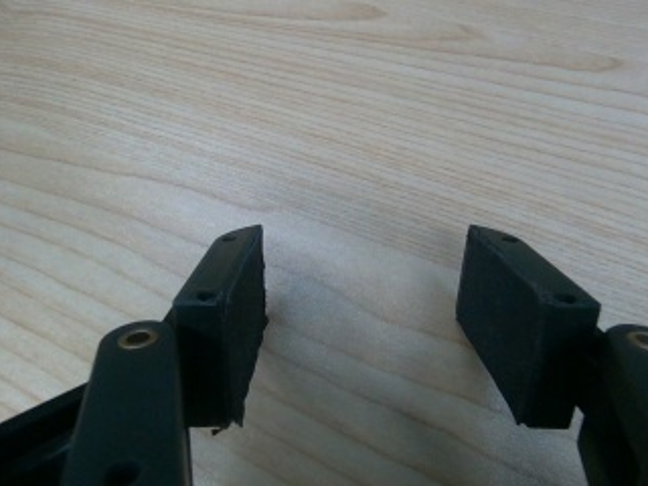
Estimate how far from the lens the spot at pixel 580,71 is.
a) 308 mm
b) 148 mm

b

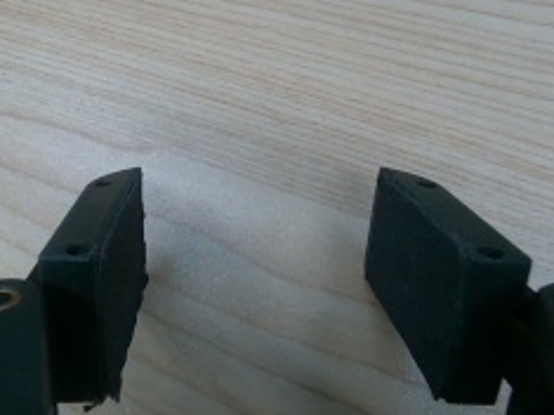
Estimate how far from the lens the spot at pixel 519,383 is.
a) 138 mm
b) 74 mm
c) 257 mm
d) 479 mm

b

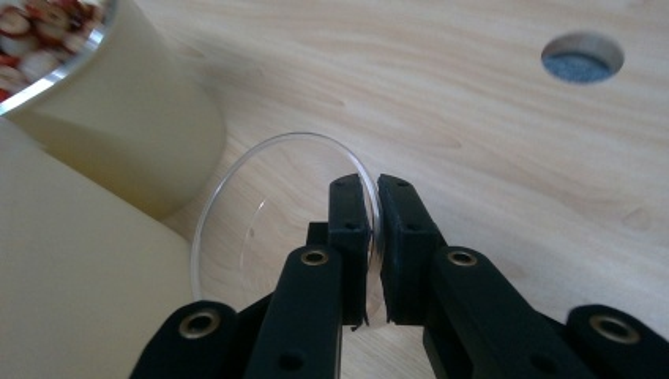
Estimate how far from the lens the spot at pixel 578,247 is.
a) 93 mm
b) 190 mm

b

